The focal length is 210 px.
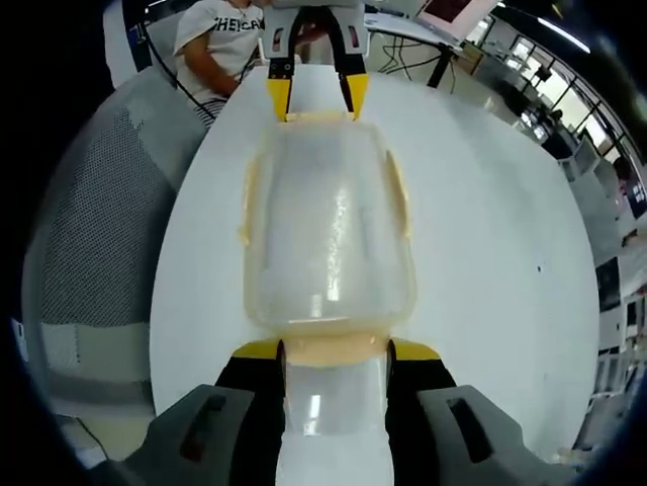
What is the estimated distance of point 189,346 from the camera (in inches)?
6.79

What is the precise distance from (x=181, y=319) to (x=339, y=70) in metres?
0.299

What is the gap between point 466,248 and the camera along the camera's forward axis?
247mm

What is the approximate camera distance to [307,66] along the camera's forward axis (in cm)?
38.6

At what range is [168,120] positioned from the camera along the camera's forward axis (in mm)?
212

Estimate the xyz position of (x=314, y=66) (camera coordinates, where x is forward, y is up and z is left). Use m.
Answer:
(0.388, 0.441, 0.040)

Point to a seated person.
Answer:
[217, 41]

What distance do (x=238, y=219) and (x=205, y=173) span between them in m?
0.097

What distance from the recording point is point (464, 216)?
0.266 metres

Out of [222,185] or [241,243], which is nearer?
[241,243]

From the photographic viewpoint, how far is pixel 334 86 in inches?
13.76

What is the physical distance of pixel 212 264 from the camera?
0.678 feet

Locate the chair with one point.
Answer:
[90, 233]

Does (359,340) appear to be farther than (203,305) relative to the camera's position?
No

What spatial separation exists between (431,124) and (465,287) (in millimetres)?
315

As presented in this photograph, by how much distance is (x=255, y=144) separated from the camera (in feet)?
0.886

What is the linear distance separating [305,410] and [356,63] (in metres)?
0.336

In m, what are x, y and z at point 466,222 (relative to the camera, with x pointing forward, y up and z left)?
(0.263, 0.034, -0.194)
